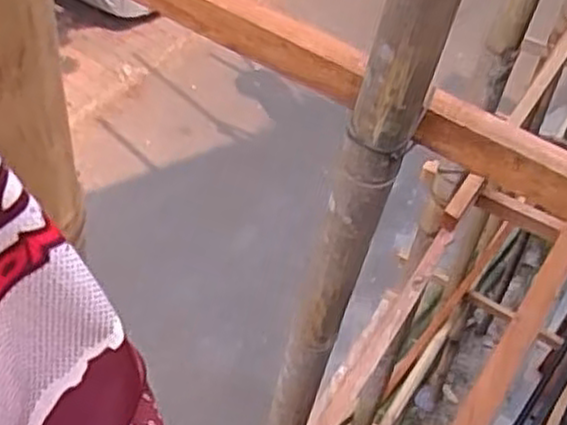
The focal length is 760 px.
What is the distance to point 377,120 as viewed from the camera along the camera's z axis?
79.1 cm

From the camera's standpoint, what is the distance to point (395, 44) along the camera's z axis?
28.30 inches

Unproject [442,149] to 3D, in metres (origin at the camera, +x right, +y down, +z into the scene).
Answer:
(0.178, -0.071, 0.851)

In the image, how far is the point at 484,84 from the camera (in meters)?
1.755

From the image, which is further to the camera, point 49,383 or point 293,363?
point 293,363

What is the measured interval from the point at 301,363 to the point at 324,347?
0.240 ft

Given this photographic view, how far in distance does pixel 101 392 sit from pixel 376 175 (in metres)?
0.584

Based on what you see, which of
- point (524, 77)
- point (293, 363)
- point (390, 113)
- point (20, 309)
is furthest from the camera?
point (524, 77)

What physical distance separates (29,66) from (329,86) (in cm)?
66.6

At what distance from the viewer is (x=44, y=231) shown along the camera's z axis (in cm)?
27.1

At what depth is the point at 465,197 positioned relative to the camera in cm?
190.7

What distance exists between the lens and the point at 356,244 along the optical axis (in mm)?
947

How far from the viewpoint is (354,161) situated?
85.2cm

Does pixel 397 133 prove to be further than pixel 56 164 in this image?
Yes

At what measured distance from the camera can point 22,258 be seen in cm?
27.2

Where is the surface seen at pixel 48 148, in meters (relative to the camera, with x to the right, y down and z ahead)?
(-0.086, -0.023, 0.280)

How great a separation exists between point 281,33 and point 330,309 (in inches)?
15.42

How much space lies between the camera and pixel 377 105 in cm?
78.0

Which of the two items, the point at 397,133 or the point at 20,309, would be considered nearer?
the point at 20,309

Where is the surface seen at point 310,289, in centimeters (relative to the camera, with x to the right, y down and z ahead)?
(3.8, 10.7, 105.8)

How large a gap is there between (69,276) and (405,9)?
49.7 centimetres

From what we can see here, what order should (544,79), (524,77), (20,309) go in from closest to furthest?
(20,309) < (544,79) < (524,77)

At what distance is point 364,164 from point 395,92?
0.380 ft
